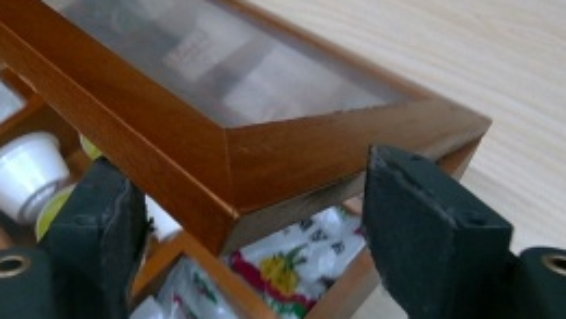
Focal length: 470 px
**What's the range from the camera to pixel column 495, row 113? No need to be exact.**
12 in

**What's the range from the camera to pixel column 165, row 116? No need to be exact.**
3 in

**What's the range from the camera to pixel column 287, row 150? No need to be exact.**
4 in

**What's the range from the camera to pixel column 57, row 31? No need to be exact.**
4 in

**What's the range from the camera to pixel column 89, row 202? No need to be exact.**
3 in

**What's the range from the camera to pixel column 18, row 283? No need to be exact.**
2 in

